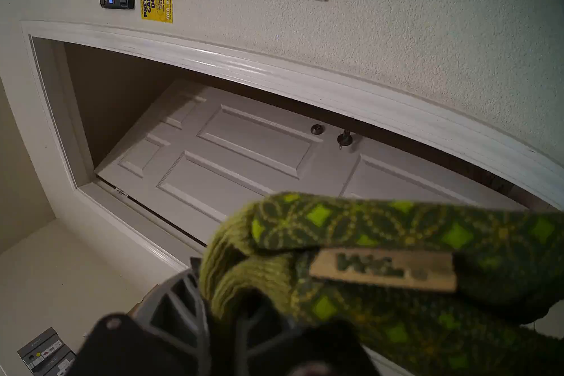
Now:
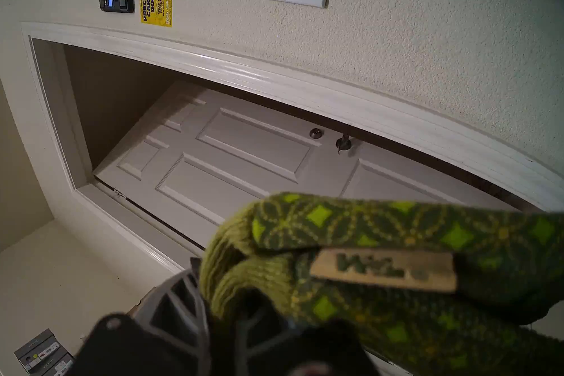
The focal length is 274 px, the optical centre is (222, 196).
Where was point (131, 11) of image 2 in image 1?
[132, 7]
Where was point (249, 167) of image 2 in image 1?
[250, 164]
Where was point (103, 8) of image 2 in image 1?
[103, 5]
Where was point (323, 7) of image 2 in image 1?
[324, 0]
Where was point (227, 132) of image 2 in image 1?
[228, 128]
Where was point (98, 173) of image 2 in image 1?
[100, 172]
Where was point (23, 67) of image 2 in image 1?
[24, 66]
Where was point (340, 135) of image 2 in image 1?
[341, 131]
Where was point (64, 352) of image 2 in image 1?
[67, 350]
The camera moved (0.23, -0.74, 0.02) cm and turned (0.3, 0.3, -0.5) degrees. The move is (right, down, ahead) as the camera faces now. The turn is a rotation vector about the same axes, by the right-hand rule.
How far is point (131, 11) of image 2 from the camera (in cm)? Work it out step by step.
Same point in image 1: (132, 7)
Lens distortion: too large to triangulate
Estimated depth ≈ 59.5 cm
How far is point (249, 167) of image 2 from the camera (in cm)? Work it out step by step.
Same point in image 1: (250, 164)
Lens distortion: small
With the camera's turn undone = (250, 164) rotated by (-0.3, -0.3, 0.5) degrees = (249, 166)
Shift in y = 166 − 167 = -1 px, too small to triangulate
Estimated depth ≈ 130.2 cm
